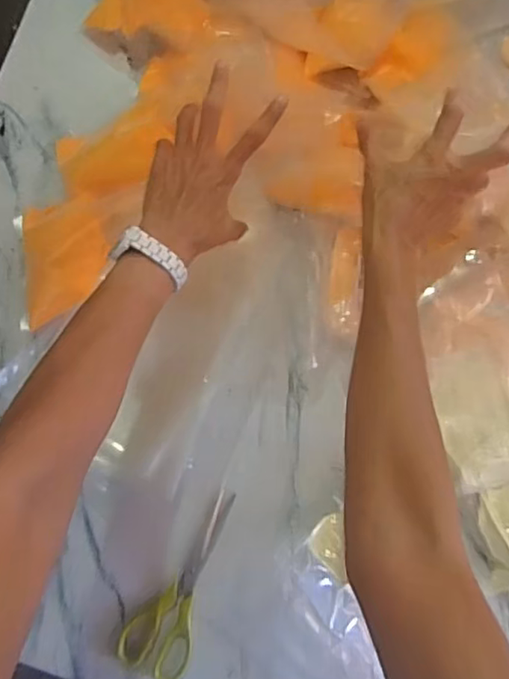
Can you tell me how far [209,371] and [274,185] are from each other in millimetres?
197

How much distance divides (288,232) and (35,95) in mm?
322

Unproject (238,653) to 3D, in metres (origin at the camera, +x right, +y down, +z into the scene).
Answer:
(-0.016, 0.300, 0.589)

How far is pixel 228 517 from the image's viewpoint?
591 millimetres

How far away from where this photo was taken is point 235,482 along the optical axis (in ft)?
1.944

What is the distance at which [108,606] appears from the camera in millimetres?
578

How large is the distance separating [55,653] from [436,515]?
408 millimetres

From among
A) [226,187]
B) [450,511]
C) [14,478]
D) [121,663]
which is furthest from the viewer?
[121,663]

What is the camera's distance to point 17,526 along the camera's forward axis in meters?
0.293

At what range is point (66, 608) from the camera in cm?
57.7

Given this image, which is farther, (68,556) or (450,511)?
(68,556)

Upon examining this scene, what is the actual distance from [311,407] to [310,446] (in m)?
0.038

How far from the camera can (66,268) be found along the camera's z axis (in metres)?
0.566

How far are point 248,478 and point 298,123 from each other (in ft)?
1.142

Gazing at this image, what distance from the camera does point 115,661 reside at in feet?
1.890

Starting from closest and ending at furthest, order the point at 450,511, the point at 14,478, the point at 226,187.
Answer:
the point at 14,478
the point at 450,511
the point at 226,187

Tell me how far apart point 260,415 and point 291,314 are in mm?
107

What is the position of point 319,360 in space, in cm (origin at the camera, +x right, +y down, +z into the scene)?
(6.5, 2.0, 59.5)

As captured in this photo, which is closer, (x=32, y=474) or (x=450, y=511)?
(x=32, y=474)

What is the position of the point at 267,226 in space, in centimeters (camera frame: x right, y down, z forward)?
(1.3, -11.3, 57.4)

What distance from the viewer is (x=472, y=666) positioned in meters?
0.300

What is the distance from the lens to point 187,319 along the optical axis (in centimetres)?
58.6

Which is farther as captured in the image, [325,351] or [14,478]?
[325,351]
